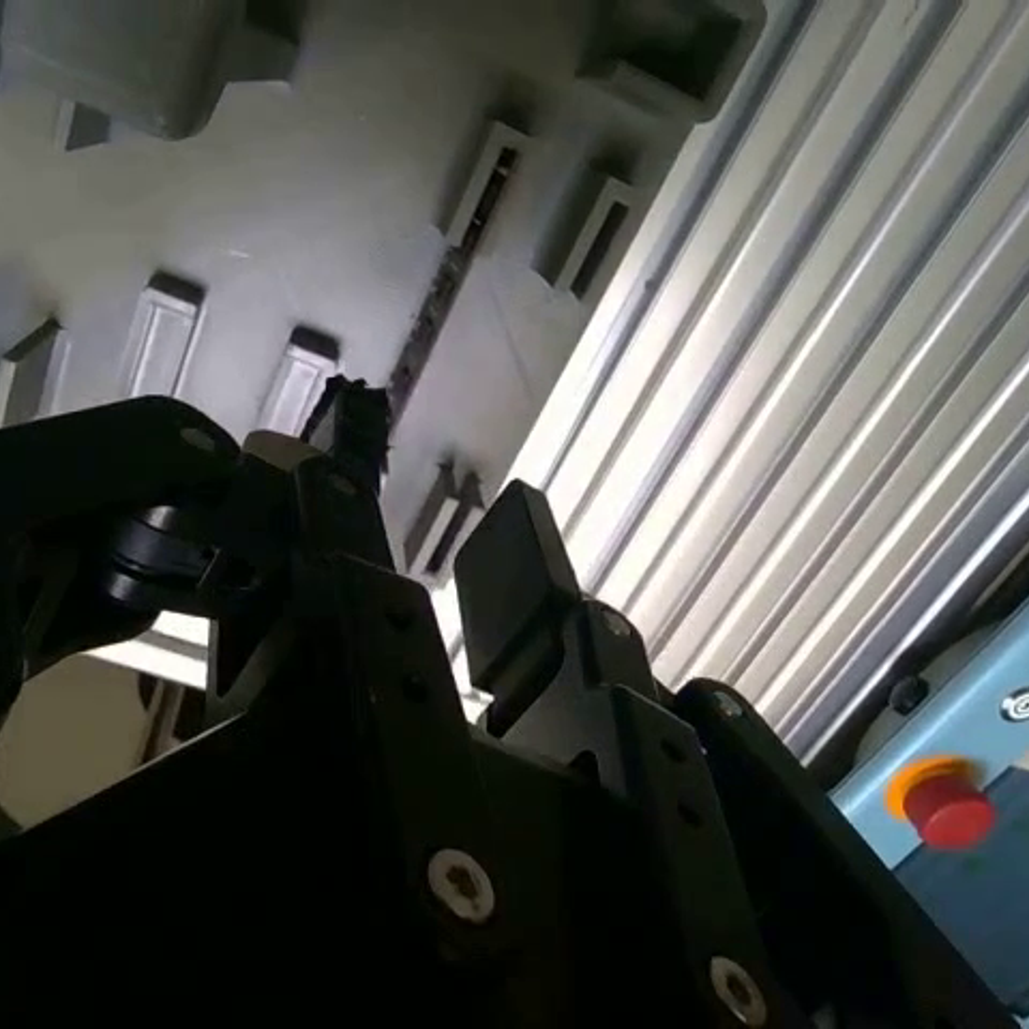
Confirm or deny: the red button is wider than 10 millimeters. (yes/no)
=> yes
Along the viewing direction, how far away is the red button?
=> roughly 322 millimeters
